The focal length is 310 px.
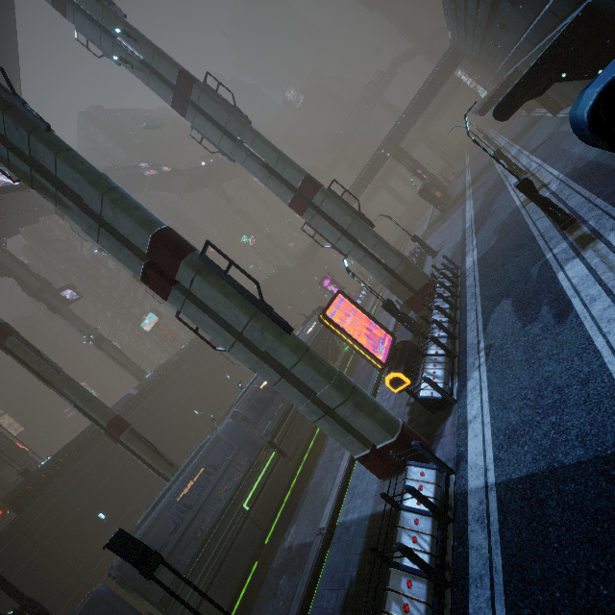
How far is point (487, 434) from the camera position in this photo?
7809 millimetres

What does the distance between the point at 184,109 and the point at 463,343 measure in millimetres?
19362

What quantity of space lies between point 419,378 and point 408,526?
6653 millimetres

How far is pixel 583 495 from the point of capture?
520cm

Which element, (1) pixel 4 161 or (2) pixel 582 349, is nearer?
(2) pixel 582 349

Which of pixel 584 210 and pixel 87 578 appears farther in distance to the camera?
pixel 87 578

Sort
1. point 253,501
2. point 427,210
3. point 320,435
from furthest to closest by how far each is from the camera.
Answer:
point 427,210 → point 320,435 → point 253,501

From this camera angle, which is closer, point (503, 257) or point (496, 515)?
point (496, 515)

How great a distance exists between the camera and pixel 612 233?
9203 millimetres

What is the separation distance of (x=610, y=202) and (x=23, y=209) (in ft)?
180

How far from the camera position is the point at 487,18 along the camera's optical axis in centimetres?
1903

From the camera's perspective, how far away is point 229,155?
59.9 feet

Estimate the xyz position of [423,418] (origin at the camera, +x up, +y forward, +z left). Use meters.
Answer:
(-3.84, 10.64, -4.01)

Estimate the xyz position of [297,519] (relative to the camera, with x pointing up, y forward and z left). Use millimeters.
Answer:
(-10810, 15688, 515)

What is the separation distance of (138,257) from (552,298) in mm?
12713

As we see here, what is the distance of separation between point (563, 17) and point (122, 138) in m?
89.4

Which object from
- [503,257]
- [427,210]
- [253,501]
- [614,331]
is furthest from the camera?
[427,210]

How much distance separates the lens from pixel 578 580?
4.52m

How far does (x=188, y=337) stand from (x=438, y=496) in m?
62.0

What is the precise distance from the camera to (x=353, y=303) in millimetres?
14758

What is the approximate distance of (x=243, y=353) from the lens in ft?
31.6

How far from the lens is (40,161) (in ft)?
29.7

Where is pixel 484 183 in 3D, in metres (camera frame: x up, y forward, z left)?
(11.69, 28.89, -16.66)
